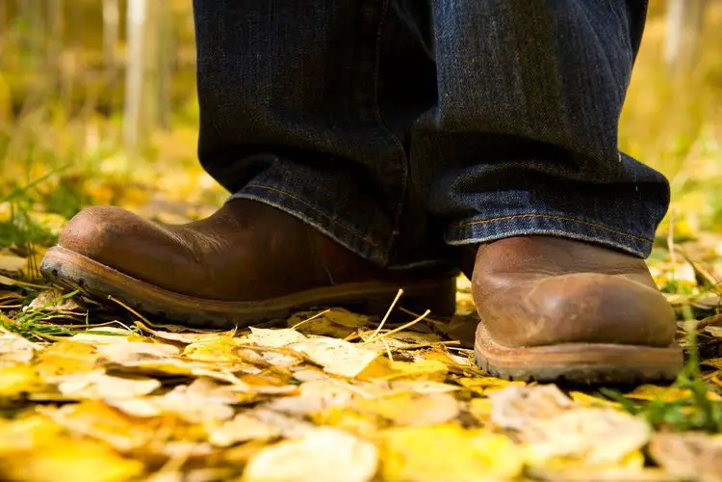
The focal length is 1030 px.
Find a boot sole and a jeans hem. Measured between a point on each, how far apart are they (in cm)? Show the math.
Boot sole: at (240, 312), depth ~ 73.5 cm
Jeans hem: at (326, 225), depth ~ 76.6 cm
Difference in the image plane ~ 8.8 cm
Depth difference = 76.6 - 73.5 = 3.1 cm
Distance = sqrt(difference in the image plane**2 + depth difference**2) = sqrt(8.8**2 + 3.1**2) = 9.3 cm
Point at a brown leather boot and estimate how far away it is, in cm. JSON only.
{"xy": [229, 266], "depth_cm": 73.2}
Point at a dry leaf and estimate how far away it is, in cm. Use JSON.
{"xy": [585, 436], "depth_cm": 52.5}
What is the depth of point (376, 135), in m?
0.77
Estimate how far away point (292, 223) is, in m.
0.76
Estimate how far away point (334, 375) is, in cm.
62.5
